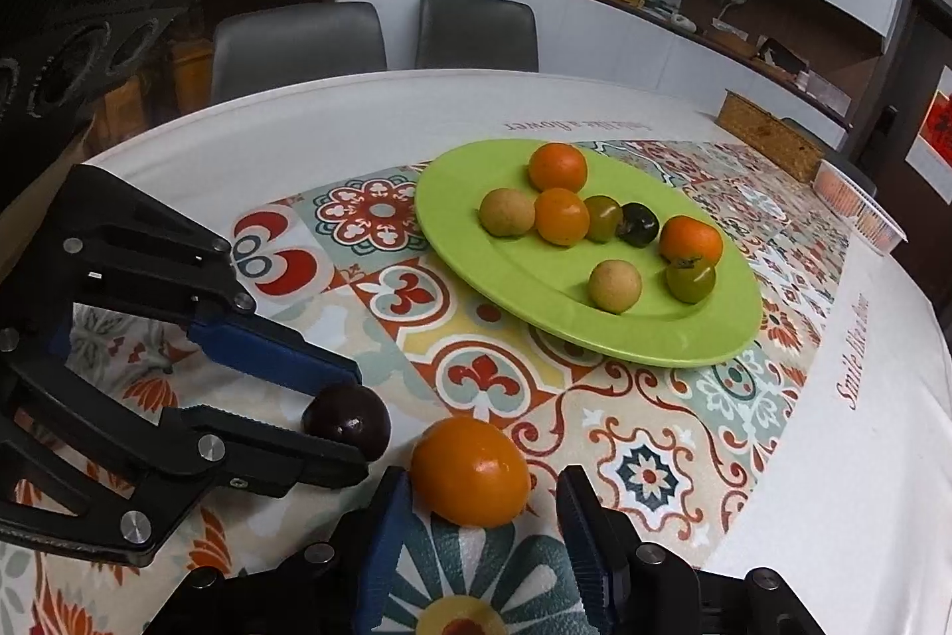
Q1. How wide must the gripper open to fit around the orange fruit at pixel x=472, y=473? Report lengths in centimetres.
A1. Maybe 3.7 centimetres.

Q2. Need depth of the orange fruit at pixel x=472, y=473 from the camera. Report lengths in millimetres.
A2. Maybe 110 millimetres.

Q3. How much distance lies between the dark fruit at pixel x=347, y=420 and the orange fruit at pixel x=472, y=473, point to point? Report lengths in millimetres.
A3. Around 40 millimetres, point to point.

